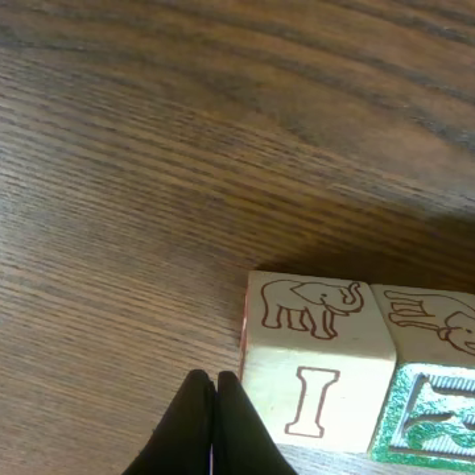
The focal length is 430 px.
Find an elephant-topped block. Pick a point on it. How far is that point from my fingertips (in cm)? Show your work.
Where the fingertips would meet: at (209, 393), depth: about 9.5 cm
Elephant-topped block: at (317, 368), depth: about 8.6 cm
Ahead = object depth - fingertip depth = 8.6 - 9.5 = -0.9 cm
Right of the fingertips: about 2.2 cm
Down from the fingertips: about -0.8 cm
Straight-line distance = sqrt(ahead^2 + right^2 + down^2) = sqrt((-0.9)^2 + 2.2^2 + (-0.8)^2) = 2.5 cm
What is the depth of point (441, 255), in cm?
10.7
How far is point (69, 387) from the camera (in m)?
0.14
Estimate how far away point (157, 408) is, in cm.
13.7
